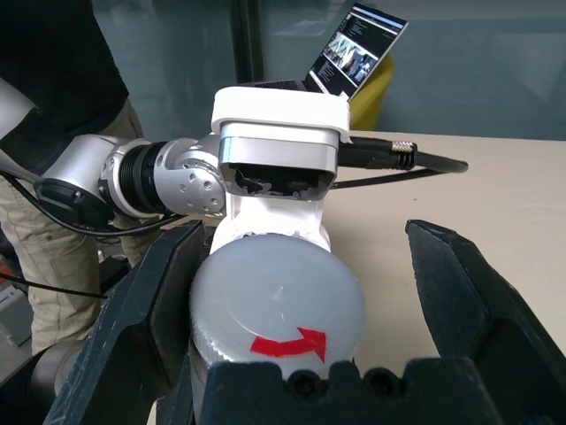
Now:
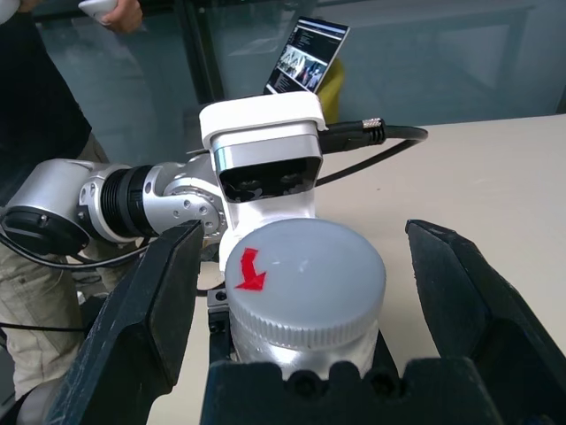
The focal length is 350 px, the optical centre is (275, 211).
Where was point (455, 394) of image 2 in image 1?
on the gripper
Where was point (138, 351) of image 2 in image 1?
on the gripper
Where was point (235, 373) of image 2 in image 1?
on the gripper
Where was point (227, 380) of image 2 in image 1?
on the gripper
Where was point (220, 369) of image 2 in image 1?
on the gripper
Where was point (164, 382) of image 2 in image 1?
on the gripper
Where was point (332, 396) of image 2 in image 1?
on the gripper
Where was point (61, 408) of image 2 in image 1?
on the gripper
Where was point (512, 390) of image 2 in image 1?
on the gripper
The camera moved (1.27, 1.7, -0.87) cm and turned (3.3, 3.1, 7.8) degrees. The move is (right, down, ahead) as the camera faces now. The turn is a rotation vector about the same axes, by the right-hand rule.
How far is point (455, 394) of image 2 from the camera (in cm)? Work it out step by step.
Match in image 1: it moves with the camera, so can't triangulate
Estimated depth ≈ 5.7 cm
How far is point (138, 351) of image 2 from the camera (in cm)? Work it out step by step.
Match in image 1: it moves with the camera, so can't triangulate
Estimated depth ≈ 7.4 cm
